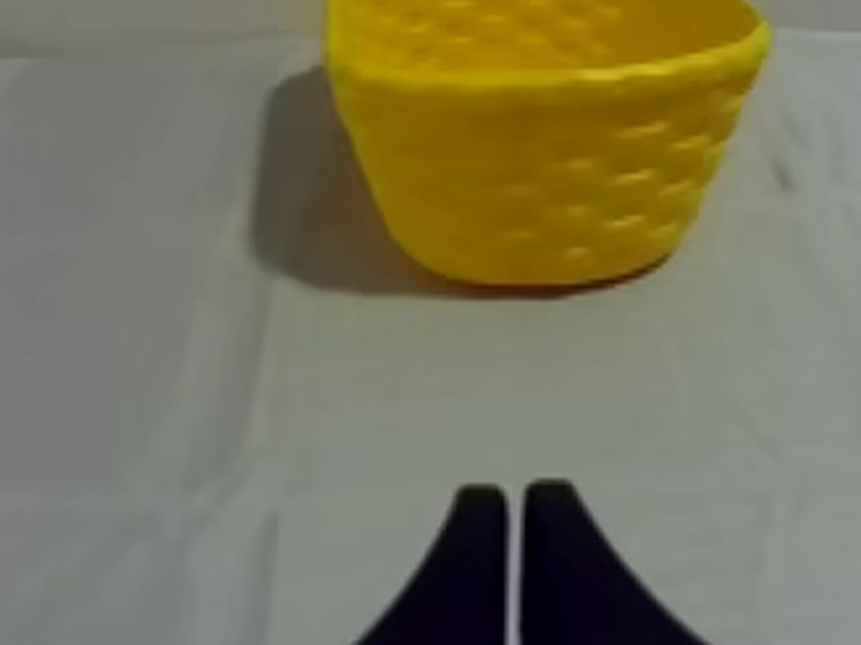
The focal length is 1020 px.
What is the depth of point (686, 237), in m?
0.488
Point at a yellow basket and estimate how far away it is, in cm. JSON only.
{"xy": [547, 40], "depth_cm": 59.3}
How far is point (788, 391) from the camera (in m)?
0.403
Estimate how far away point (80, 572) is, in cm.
33.2
